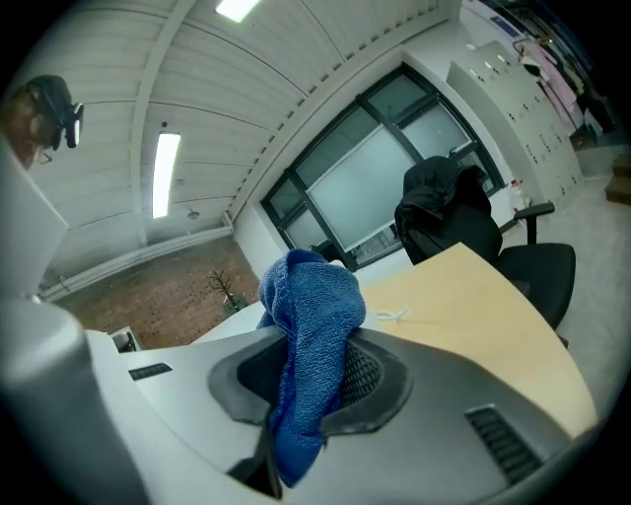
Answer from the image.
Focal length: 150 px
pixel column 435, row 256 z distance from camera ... 0.6 metres
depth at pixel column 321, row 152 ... 2.4 metres
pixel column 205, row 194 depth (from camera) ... 2.3 metres
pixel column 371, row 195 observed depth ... 2.2 metres
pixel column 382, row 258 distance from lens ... 2.3 metres
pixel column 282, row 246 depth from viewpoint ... 3.0 metres
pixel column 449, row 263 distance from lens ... 0.4 metres
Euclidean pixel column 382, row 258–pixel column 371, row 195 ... 1.0 metres
